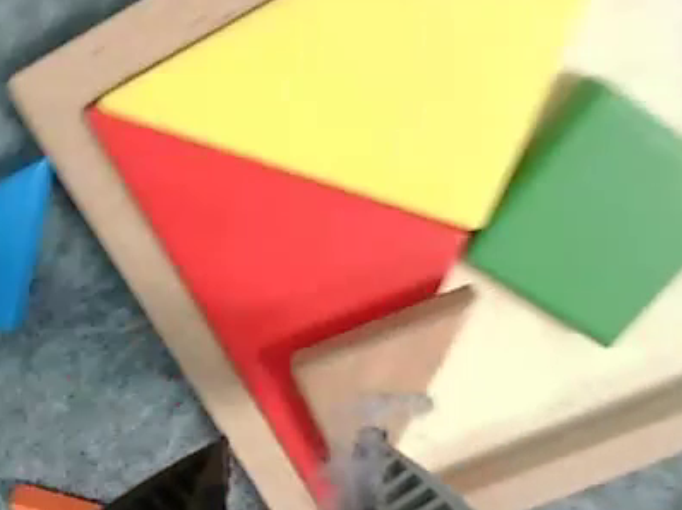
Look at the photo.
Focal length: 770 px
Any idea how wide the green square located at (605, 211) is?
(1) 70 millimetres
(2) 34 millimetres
2

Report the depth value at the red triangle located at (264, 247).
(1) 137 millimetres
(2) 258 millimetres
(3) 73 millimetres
1

